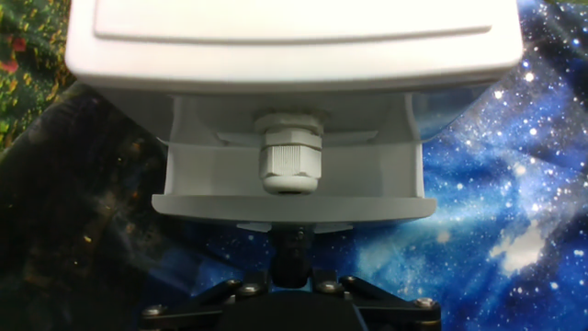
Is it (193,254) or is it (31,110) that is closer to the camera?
(193,254)

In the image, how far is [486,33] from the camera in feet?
0.519

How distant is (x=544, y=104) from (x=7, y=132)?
1.537 ft

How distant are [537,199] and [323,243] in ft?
0.580

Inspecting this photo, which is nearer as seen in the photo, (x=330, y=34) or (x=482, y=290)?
(x=330, y=34)

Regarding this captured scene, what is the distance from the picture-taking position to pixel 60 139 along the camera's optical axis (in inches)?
13.83

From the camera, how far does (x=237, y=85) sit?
0.531ft

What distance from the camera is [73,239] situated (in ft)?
1.129

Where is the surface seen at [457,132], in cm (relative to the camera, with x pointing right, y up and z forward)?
(13.7, 2.4, 35.2)

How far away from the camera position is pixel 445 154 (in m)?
0.349

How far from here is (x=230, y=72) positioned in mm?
160

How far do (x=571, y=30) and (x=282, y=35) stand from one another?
1.051ft

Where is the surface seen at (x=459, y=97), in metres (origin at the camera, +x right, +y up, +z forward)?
(0.070, 0.027, 0.178)

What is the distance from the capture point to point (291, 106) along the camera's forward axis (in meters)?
0.179

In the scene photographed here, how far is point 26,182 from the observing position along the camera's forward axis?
13.59 inches

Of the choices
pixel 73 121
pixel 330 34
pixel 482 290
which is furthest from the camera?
pixel 73 121

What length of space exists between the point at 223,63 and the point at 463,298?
271mm

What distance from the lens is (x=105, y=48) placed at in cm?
16.4

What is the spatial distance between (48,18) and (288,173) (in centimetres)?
36.3

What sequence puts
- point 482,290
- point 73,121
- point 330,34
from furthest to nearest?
1. point 73,121
2. point 482,290
3. point 330,34

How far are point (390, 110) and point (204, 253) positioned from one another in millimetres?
216

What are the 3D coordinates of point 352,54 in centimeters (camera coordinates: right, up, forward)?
(2.1, 4.1, 15.9)

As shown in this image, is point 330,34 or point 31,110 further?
point 31,110
